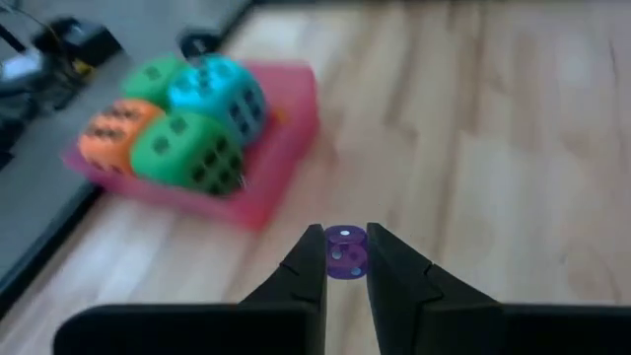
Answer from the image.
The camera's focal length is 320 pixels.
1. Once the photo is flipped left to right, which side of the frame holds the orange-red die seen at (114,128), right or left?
right
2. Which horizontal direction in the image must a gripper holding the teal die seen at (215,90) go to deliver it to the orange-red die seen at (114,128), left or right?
left
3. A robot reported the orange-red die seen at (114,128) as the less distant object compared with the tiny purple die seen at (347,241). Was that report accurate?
no
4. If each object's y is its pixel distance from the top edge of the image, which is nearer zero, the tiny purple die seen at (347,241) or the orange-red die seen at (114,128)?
the orange-red die
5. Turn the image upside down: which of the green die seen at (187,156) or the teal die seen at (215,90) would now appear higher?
the green die
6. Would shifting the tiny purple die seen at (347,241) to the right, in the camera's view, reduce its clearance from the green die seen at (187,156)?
no
